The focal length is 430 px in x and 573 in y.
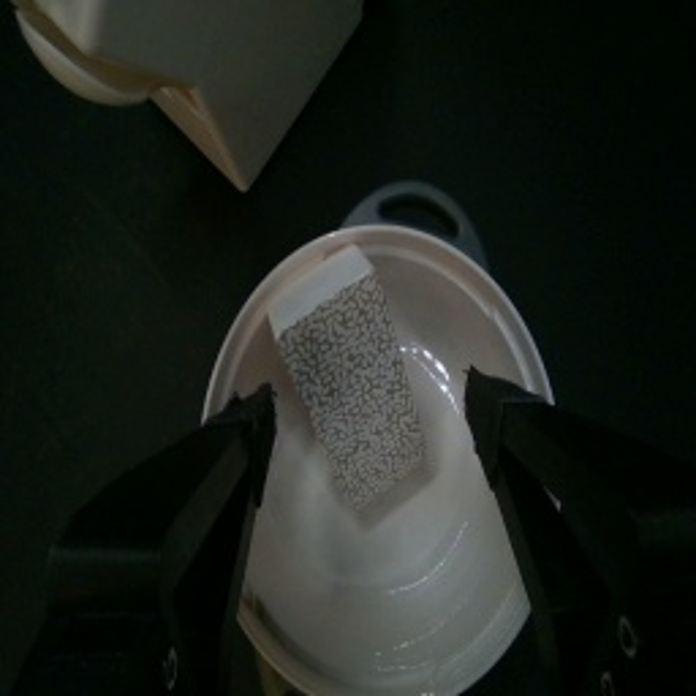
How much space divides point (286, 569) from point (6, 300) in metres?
0.170

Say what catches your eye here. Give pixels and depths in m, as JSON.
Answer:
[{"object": "rice", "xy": [354, 395], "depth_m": 0.148}]

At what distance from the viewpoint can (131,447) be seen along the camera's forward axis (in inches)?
7.52

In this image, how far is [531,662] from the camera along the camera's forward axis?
0.168 meters

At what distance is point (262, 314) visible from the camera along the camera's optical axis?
0.144 meters

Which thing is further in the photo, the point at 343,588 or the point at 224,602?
the point at 343,588

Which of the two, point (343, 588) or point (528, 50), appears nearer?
point (343, 588)

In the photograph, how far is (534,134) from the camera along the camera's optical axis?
0.202 m

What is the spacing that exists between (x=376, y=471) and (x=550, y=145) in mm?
142

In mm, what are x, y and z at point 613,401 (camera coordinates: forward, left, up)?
(181, -112, -18)

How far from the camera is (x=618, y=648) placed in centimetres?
7.7

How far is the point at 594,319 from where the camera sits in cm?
18.7

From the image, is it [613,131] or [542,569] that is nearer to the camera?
[542,569]

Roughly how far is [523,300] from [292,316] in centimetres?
11.1

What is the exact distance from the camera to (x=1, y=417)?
0.197 m

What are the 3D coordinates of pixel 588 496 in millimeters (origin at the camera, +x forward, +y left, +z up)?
(83, -47, -22)

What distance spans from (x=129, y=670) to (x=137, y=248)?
6.84 inches

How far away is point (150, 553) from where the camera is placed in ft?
0.231
